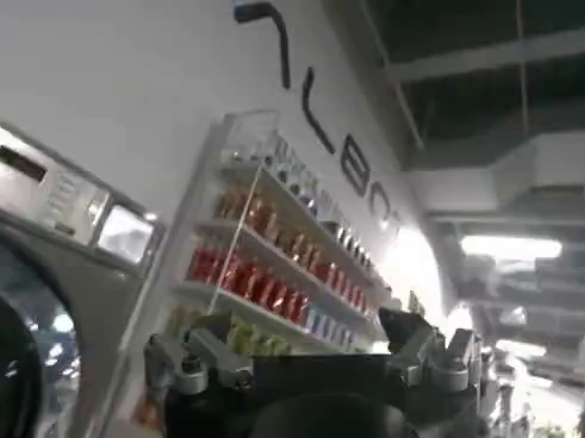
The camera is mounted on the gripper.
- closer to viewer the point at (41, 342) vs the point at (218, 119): the point at (41, 342)
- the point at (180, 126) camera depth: 201 cm
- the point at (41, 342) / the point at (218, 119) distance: 180 cm
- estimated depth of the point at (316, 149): 316 cm
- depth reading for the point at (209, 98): 218 cm
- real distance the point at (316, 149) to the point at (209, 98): 118 cm
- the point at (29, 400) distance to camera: 62 cm
